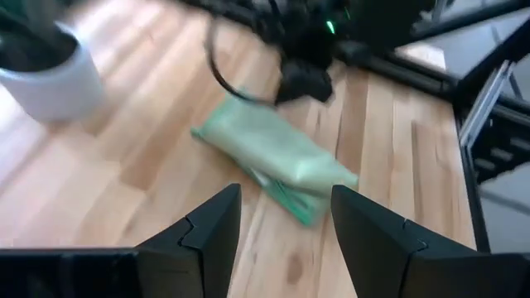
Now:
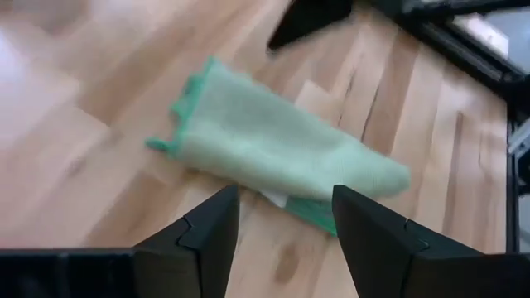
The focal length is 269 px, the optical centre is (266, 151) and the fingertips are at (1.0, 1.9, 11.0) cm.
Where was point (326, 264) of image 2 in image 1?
[323, 266]
